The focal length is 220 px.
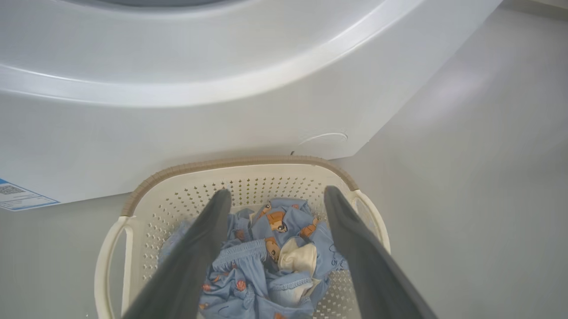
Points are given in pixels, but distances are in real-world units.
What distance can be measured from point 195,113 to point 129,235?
15.6 cm

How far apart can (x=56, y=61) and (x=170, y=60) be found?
0.081 m

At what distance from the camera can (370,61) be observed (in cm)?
21.9

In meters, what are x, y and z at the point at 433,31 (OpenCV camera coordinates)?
(0.145, -0.137, 0.203)

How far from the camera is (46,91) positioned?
160 mm

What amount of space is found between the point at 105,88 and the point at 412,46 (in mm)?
291

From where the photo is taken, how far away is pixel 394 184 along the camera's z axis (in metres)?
0.486

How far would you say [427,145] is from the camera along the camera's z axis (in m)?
0.557

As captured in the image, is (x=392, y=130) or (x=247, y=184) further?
(x=392, y=130)

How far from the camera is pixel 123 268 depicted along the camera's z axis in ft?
0.772

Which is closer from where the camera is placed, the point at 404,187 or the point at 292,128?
the point at 292,128

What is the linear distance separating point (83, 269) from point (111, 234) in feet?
0.603

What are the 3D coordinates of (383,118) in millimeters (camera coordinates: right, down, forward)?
(159, -85, 344)

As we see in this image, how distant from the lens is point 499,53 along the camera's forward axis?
34.15 inches

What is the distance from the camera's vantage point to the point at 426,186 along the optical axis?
50.0cm

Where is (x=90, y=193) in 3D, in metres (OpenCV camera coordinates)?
(-0.286, 0.032, 0.315)

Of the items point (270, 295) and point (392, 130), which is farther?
point (392, 130)

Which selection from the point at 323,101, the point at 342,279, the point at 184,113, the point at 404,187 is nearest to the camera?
the point at 184,113

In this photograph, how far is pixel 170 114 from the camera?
0.214 metres

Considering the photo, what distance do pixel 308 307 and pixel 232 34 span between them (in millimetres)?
305

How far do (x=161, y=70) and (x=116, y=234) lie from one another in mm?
169

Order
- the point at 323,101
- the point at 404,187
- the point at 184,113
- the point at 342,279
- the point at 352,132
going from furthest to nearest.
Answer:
1. the point at 404,187
2. the point at 352,132
3. the point at 342,279
4. the point at 323,101
5. the point at 184,113

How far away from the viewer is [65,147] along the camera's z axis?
8.44 inches
